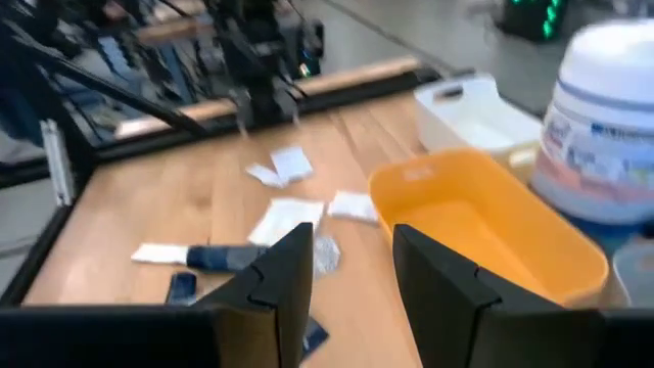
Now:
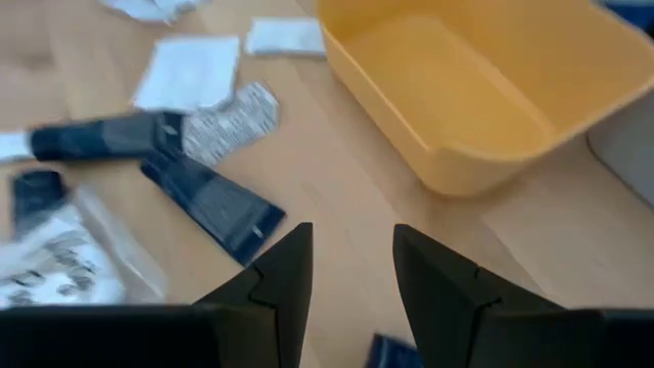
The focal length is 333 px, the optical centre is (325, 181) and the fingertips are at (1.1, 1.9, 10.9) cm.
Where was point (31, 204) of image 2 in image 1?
[177, 294]
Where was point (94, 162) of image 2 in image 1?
[218, 274]
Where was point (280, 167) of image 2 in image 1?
[332, 300]
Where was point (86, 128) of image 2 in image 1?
[218, 250]
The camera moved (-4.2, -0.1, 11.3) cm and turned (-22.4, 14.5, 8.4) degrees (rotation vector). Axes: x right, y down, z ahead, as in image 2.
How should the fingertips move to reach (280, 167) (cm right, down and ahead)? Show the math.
In image 1: (332, 300)
Lens distortion: small
Corrected for the turn = (332, 300) rotated by (22.4, -14.5, -8.4) degrees = (255, 170)
Disparity in x = 255 - 280 = -25 px
Pixels from centre = 255 - 325 = -70 px
Depth = (focal length * move right - pixels from centre * move ahead) / disparity = (333 * (-4.2) - (-70) * 11.3) / (-25) = (-1398.6 - (-791)) / (-25) = -607.6 / (-25) = 24.3 cm
Right of the camera = (x - centre x) * depth / focal length = (280 - 325) * 24.3 / 333 = -3.3 cm
Down from the camera = (y - centre y) * depth / focal length = (167 - 181) * 24.3 / 333 = -1.0 cm
From the fingertips = (right, down, depth) - fingertips = (-3.3, -1.0, 24.3) - (1.1, 1.9, 10.9) = (-4.4, -2.9, 13.4) cm
Is that point where the fingertips would close? no
